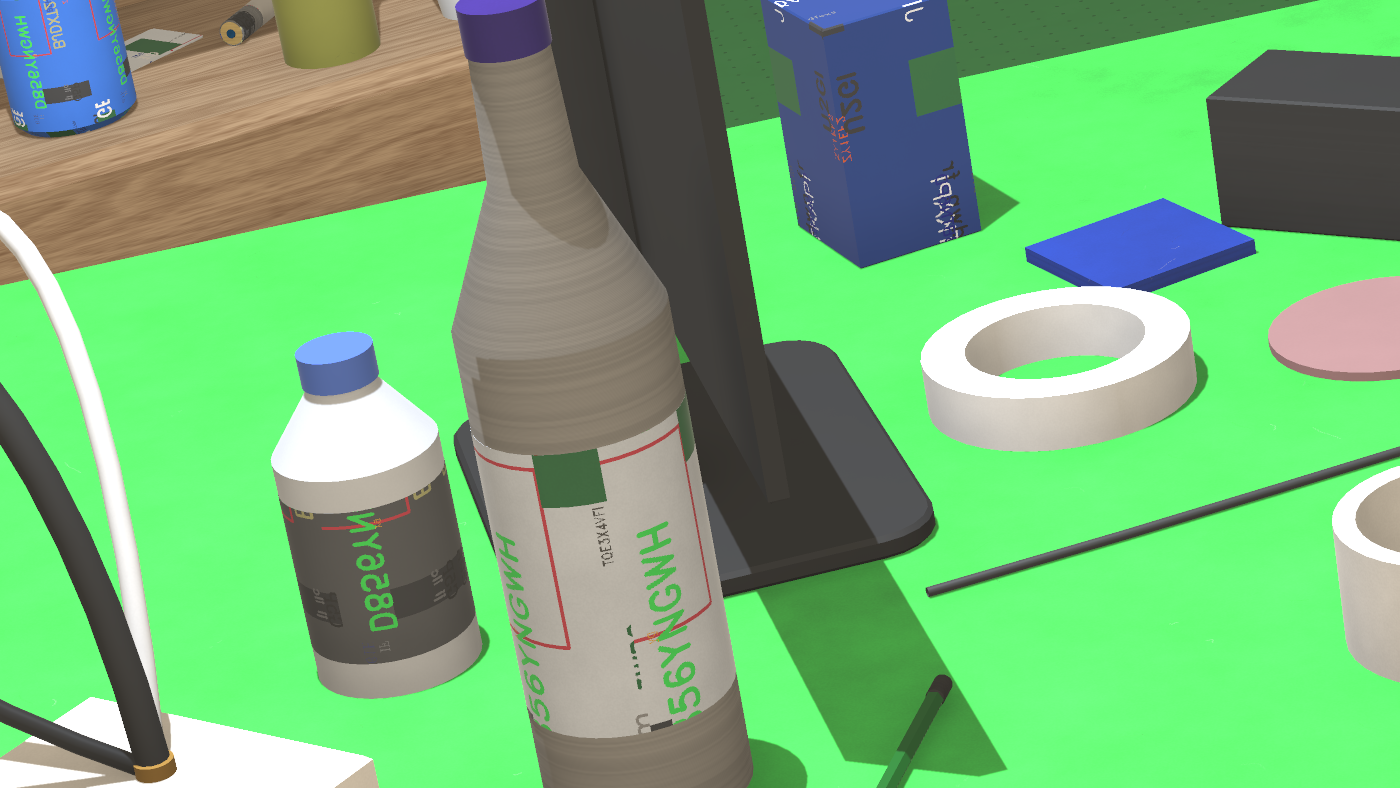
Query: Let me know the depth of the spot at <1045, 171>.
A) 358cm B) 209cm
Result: B) 209cm
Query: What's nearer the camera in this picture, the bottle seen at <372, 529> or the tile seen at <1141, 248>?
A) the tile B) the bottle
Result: B) the bottle
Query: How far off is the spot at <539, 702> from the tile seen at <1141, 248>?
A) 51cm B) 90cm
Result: A) 51cm
